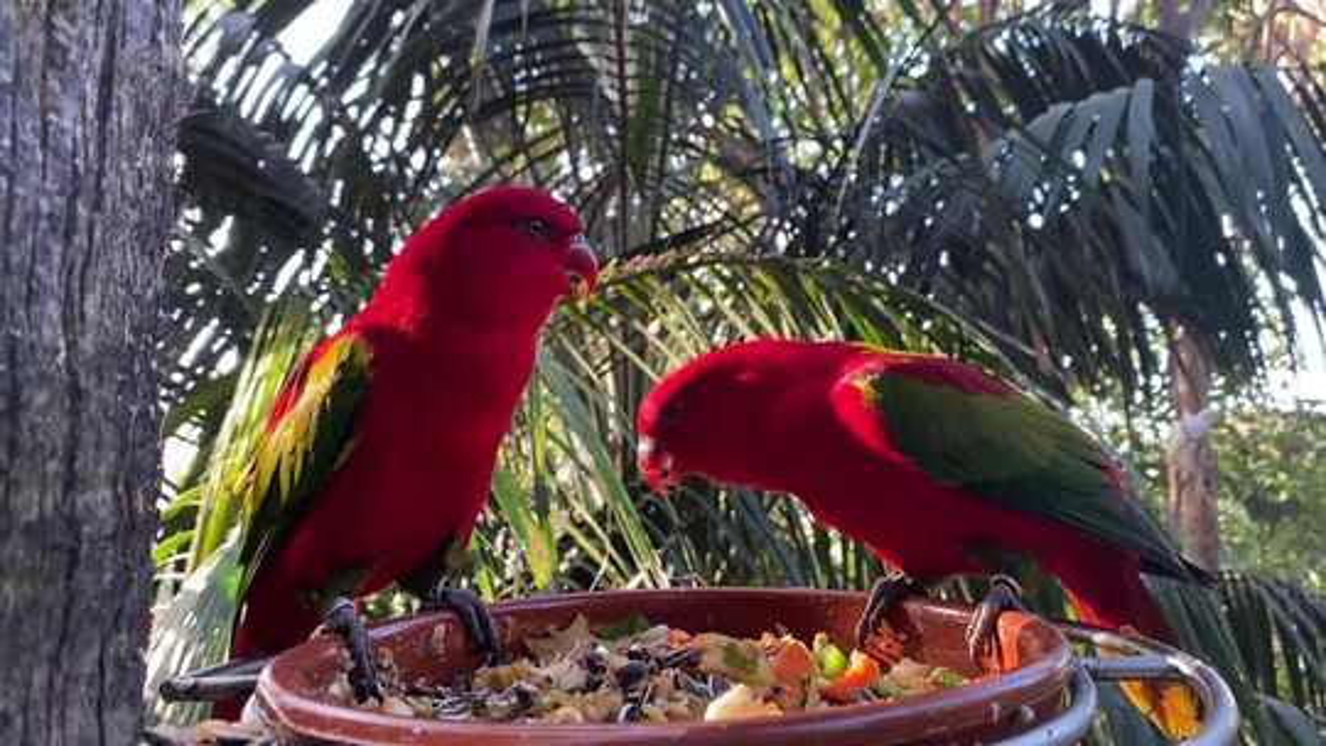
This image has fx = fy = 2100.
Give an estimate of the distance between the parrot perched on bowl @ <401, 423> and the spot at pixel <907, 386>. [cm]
about 17.1 cm
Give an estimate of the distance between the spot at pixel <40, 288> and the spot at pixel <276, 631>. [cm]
about 25.0 cm
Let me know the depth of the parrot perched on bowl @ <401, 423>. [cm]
about 67.2 cm
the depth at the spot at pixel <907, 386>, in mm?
about 712 mm
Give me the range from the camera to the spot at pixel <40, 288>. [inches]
about 19.1 in
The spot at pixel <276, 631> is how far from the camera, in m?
about 0.711 m
